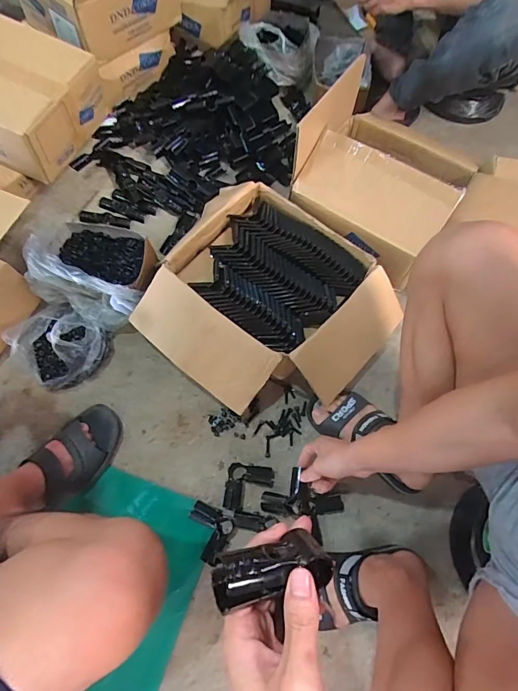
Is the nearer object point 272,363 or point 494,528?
point 494,528

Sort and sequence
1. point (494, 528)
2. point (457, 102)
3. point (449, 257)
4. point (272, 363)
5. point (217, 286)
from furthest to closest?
point (457, 102)
point (217, 286)
point (272, 363)
point (494, 528)
point (449, 257)

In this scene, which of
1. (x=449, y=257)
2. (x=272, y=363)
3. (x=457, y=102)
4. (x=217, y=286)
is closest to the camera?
(x=449, y=257)

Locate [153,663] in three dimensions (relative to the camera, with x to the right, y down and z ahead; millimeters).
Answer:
(-173, 523, 642)

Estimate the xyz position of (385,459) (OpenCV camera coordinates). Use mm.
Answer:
(171, 154, 527)

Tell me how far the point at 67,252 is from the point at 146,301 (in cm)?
24.7

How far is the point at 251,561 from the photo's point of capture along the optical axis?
26.6 centimetres

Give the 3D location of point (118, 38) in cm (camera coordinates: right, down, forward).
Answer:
(-34.3, -74.8, 95.0)

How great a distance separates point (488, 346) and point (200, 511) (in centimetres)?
52.9

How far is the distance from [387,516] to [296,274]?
485 millimetres

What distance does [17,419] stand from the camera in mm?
779

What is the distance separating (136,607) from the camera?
0.334 metres

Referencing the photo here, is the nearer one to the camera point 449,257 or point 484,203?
point 449,257

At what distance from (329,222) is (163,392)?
1.601 feet

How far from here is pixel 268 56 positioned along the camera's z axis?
41.44 inches

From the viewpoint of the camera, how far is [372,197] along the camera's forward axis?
763mm

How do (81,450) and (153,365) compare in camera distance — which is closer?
(81,450)

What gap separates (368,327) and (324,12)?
1.223 m

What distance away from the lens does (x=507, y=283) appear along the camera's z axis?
0.435m

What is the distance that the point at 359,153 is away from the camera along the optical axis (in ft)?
2.496

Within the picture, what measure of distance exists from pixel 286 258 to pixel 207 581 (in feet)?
2.004

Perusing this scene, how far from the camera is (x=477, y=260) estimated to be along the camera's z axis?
1.424 feet

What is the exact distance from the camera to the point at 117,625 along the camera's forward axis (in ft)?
1.079
